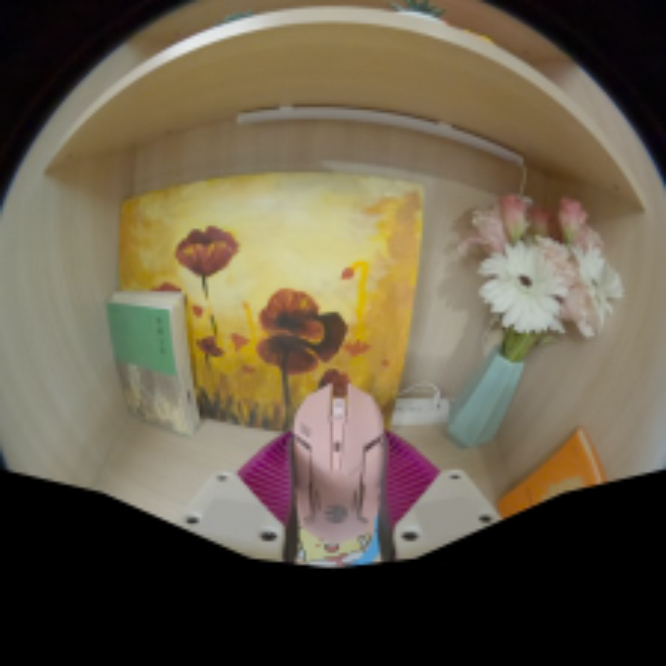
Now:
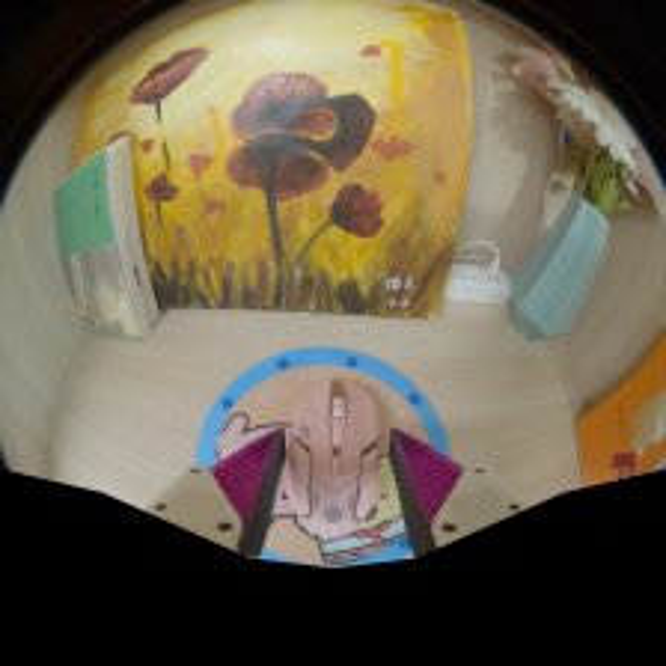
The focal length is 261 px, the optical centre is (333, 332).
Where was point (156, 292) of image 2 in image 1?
[200, 408]
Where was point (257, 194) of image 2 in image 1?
[275, 369]
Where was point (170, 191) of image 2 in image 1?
[217, 351]
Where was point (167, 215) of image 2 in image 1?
[215, 365]
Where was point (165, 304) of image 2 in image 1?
[205, 415]
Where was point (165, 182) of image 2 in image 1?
[212, 343]
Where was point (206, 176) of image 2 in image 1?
[243, 350]
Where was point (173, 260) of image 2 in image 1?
[216, 392]
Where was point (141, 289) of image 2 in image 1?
[191, 405]
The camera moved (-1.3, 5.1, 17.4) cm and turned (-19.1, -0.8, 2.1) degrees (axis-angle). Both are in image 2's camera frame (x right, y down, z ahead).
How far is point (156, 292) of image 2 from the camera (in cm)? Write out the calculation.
In image 1: (200, 408)
Lens distortion: too large to triangulate
Depth ≈ 26.8 cm
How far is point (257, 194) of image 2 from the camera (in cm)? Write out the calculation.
In image 1: (275, 369)
Lens distortion: too large to triangulate
Depth ≈ 19.7 cm
